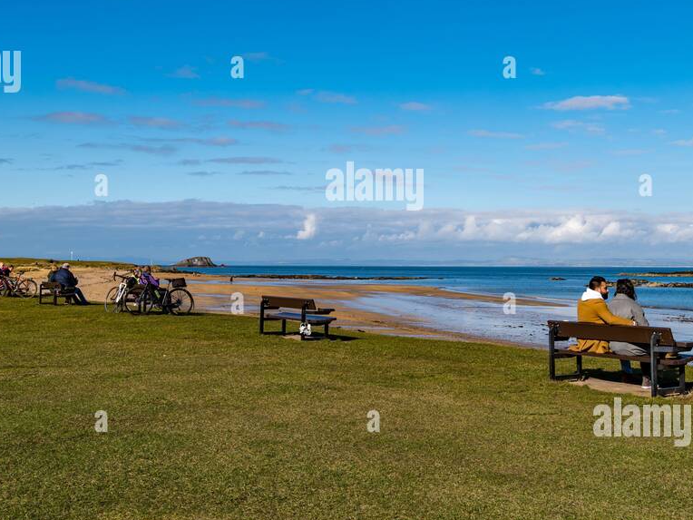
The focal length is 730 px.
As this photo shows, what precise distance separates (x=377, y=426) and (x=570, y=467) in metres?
2.69

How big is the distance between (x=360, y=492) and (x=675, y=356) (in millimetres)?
7518

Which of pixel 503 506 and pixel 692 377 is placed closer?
pixel 503 506

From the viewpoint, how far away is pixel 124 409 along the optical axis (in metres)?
10.6

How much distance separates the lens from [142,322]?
2368cm

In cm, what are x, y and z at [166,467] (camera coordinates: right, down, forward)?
(-187, 216, 780)

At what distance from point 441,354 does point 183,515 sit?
1155 cm

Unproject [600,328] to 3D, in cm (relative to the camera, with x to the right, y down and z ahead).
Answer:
(437, 118, 1246)

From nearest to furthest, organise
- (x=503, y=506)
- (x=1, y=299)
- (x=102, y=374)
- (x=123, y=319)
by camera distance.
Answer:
(x=503, y=506) → (x=102, y=374) → (x=123, y=319) → (x=1, y=299)

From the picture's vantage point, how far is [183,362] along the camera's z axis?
1540 centimetres

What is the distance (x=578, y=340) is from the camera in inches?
537

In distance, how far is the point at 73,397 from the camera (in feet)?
37.9

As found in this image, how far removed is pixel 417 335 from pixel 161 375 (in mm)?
13094

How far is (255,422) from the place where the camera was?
991 centimetres

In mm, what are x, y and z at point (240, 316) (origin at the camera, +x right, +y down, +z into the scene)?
(-3894, 2069, 27351)

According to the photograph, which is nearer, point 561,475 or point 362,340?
point 561,475

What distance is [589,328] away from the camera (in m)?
12.7

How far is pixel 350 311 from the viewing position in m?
39.2

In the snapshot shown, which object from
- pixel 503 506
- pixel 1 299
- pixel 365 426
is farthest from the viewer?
pixel 1 299

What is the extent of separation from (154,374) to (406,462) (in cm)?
720

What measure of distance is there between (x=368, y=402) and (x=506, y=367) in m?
5.08

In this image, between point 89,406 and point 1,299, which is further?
point 1,299

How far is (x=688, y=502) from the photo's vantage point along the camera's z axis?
673cm
